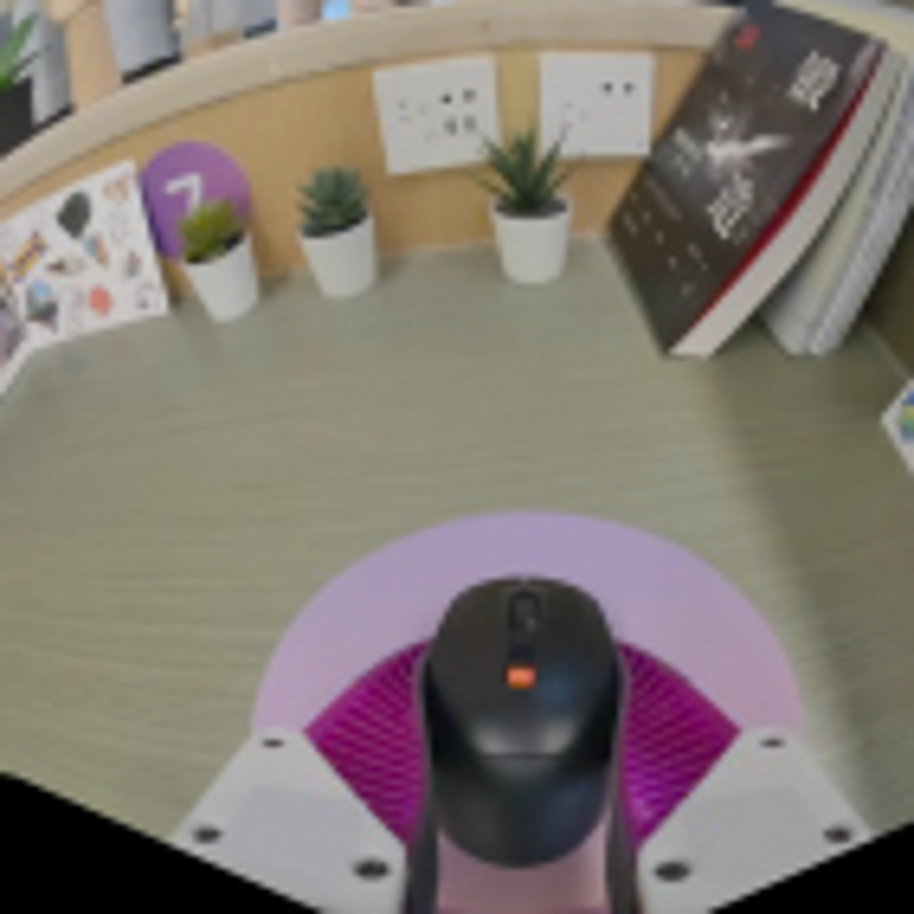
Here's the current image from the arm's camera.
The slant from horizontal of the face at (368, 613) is 1 deg.
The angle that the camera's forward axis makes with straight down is 41 deg.
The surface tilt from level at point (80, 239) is 80 deg.
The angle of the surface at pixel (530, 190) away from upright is 1 deg.
